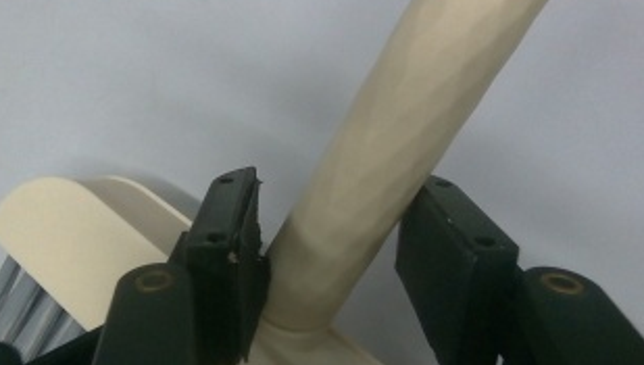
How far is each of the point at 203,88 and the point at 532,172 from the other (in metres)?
0.120

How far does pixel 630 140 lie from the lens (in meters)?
0.170

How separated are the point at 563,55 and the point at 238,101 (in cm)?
12.5

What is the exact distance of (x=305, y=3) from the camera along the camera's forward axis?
18.0 cm

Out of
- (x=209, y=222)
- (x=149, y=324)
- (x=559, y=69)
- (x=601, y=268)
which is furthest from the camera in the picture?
(x=559, y=69)

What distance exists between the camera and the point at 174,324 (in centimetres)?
6.1

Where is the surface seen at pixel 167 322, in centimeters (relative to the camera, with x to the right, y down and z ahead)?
(-2.2, 1.9, 6.1)

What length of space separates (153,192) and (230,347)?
86 millimetres

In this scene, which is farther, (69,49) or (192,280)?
(69,49)

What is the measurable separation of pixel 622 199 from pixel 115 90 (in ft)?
0.596

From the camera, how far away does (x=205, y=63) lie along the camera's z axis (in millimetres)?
167

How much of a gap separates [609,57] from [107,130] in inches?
7.46

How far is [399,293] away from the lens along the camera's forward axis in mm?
145

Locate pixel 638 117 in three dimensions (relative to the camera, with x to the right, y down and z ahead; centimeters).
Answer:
(11.4, -2.3, 17.3)

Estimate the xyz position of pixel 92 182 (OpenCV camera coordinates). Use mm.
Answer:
(-67, 0, 127)

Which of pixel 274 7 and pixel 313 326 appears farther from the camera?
pixel 274 7

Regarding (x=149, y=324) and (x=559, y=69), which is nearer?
(x=149, y=324)

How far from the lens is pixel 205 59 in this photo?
0.550 feet

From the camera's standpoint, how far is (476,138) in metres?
0.165

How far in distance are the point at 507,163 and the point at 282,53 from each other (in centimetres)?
9.0

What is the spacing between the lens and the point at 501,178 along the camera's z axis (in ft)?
0.527

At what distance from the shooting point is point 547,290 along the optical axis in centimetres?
7.1

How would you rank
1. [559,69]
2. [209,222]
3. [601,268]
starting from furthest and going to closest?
[559,69]
[601,268]
[209,222]
